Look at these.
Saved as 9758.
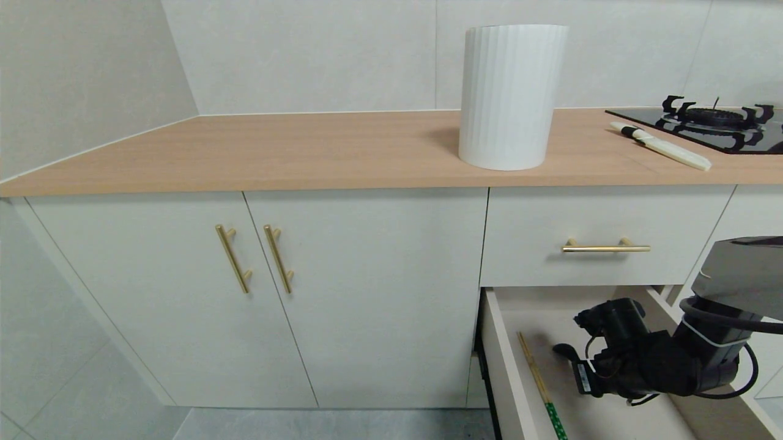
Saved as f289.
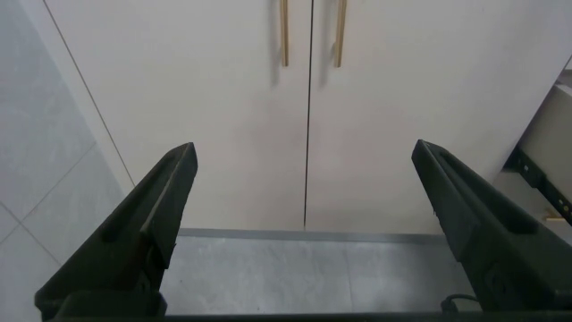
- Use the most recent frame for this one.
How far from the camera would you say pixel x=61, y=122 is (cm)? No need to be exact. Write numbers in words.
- fifty-two centimetres
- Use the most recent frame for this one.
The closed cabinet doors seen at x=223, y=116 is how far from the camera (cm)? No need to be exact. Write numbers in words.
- fifty-five centimetres
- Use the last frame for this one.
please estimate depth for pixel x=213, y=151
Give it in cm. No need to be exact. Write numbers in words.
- sixty-one centimetres
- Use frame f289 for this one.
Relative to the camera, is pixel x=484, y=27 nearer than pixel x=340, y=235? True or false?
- true
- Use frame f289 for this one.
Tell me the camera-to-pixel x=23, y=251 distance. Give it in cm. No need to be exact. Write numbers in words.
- forty-six centimetres
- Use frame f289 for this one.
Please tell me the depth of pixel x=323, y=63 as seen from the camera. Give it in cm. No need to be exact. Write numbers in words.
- forty-eight centimetres
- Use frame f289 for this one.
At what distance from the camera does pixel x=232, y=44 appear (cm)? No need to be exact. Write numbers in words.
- forty-six centimetres
